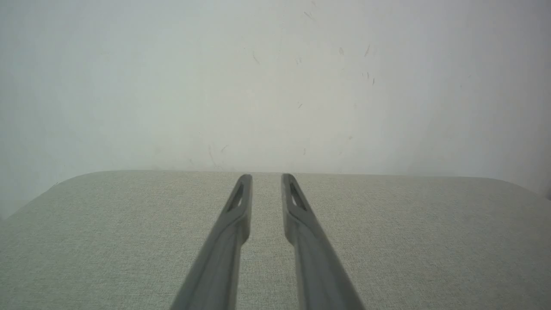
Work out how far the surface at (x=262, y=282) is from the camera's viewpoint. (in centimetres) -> Its depth is about 21.4 centimetres.
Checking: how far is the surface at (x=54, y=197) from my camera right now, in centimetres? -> That's 35.4 centimetres.
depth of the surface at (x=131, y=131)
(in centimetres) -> About 55.2 centimetres from the camera.
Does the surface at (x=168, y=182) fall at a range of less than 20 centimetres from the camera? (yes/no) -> No.
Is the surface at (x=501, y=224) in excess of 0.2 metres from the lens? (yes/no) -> Yes.
